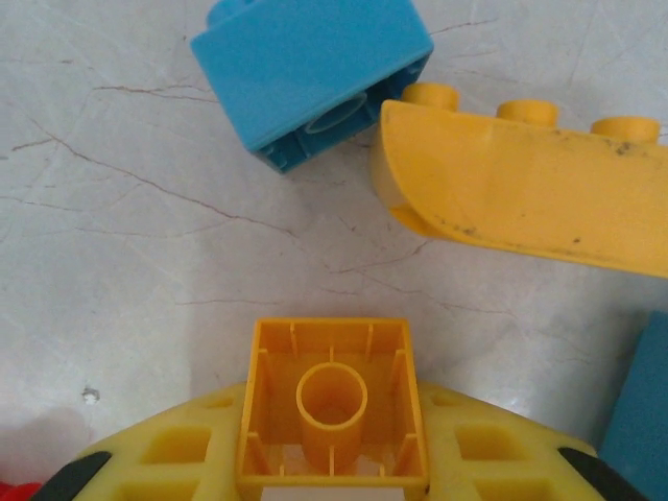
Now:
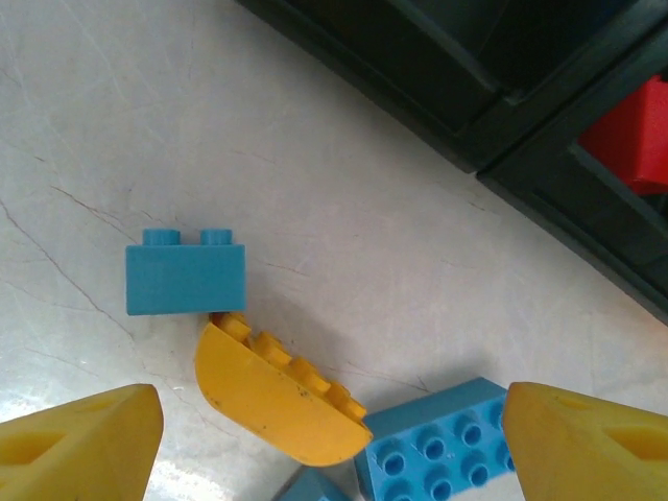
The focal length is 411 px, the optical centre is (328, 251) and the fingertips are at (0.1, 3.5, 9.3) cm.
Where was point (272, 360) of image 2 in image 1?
[526, 119]
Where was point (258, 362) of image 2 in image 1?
[506, 129]
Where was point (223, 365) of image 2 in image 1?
[448, 158]
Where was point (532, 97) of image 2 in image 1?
out of view
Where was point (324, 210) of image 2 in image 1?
out of view
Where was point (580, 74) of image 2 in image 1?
out of view
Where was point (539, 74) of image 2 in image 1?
out of view
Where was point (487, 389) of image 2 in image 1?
out of view
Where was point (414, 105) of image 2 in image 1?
out of view
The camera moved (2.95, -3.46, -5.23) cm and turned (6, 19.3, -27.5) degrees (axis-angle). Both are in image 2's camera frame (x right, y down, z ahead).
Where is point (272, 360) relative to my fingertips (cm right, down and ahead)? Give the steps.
Same point in image 1: (526, 119)
Lens distortion: small
With the camera's turn undone = (526, 119) rotated by (-6, -19.3, 27.5) degrees = (400, 238)
Shift in x = 400 - 272 = 128 px
Pixels from centre = 400 - 328 = 72 px
Depth = (focal length * move right - pixels from centre * move ahead) / shift = (411 * 2.95 - 72 * (-5.23)) / 128 = (1212.45 - (-376.56)) / 128 = 1589.01 / 128 = 12.4 cm
Right of the camera = (x - centre x) * depth / focal length = (272 - 328) * 12.4 / 411 = -1.7 cm
Down from the camera = (y - centre y) * depth / focal length = (360 - 251) * 12.4 / 411 = 3.3 cm
From the fingertips = (right, down, depth) - fingertips = (-1.7, 3.3, 12.4) - (0.1, 3.5, 9.3) = (-1.8, -0.2, 3.1) cm
Between the fingers? no
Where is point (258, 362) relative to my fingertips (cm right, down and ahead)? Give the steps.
Same point in image 1: (506, 129)
Lens distortion: small
With the camera's turn undone = (506, 129) rotated by (-6, -19.3, 27.5) degrees = (382, 237)
Shift in y = 237 - 362 = -125 px
Pixels from centre = 237 - 251 = -14 px
Depth = (focal length * move down - pixels from centre * move ahead) / shift = (411 * (-3.46) - (-14) * (-5.23)) / (-125) = (-1422.06 - 73.22) / (-125) = -1495.28 / (-125) = 12.0 cm
Right of the camera = (x - centre x) * depth / focal length = (258 - 328) * 12.0 / 411 = -2.0 cm
Down from the camera = (y - centre y) * depth / focal length = (362 - 251) * 12.0 / 411 = 3.2 cm
From the fingertips = (right, down, depth) - fingertips = (-2.0, 3.2, 12.0) - (0.1, 3.5, 9.3) = (-2.1, -0.3, 2.7) cm
Between the fingers? no
